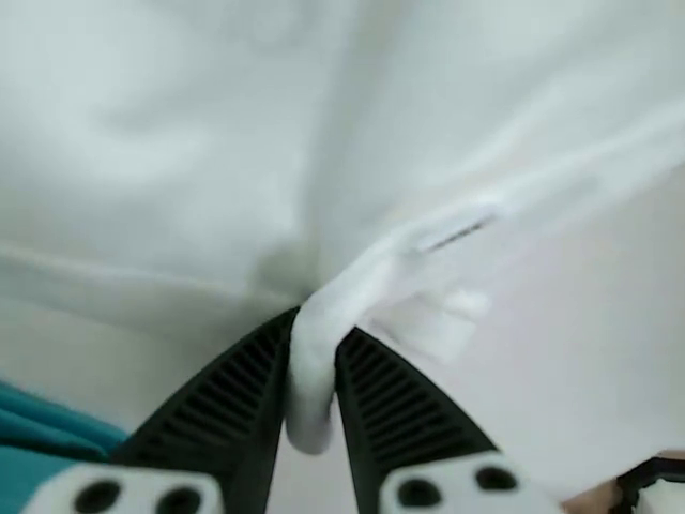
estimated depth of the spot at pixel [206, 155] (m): 0.100
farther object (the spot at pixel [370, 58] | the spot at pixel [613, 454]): spot at pixel [613, 454]
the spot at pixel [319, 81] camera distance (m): 0.096
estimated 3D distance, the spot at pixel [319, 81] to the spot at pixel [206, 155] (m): 0.028
